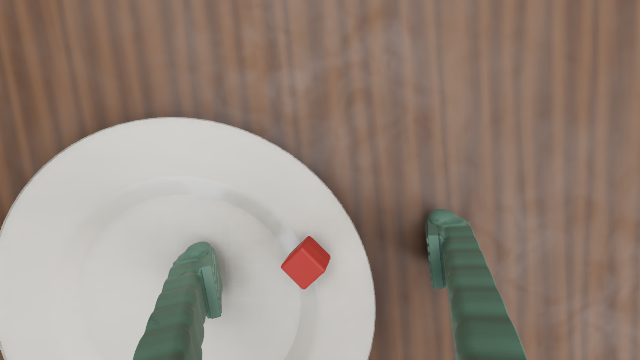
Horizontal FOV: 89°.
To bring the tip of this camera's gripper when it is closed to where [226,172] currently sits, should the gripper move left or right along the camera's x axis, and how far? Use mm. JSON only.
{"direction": "left", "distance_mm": 62}

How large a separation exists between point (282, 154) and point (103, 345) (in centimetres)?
19.4

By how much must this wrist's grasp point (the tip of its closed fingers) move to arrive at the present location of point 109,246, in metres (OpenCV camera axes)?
(-0.149, -0.004, 0.001)

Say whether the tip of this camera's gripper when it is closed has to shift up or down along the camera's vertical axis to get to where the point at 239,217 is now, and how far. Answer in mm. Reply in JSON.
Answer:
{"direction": "up", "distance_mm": 25}

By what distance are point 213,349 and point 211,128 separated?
0.523 feet

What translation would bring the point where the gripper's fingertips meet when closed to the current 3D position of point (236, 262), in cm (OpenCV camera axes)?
(-6.0, 0.7, 0.1)

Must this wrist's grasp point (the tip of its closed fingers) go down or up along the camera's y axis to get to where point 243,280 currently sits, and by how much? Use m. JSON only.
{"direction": "down", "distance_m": 0.020}

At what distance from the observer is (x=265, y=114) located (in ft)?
0.726

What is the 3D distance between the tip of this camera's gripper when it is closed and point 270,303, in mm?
53

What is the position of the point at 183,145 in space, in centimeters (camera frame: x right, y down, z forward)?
(-8.7, -2.2, 20.8)

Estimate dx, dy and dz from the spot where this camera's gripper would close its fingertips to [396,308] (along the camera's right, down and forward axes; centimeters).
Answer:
(5.4, 4.2, 0.9)

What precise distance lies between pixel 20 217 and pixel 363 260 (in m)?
0.227

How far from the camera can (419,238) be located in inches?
9.08

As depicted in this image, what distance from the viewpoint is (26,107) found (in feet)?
0.731

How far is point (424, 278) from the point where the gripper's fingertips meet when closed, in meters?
0.076

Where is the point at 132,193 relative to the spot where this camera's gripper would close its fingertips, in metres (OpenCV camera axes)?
(-0.127, -0.042, -0.010)

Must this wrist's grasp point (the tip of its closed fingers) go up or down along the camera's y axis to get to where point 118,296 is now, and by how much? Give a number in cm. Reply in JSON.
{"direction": "down", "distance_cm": 3.2}

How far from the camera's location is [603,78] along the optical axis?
0.215 m

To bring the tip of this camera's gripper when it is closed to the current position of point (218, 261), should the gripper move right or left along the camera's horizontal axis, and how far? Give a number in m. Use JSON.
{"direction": "left", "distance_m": 0.073}

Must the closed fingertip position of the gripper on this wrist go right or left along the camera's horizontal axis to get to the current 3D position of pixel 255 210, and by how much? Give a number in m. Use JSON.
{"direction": "left", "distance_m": 0.045}
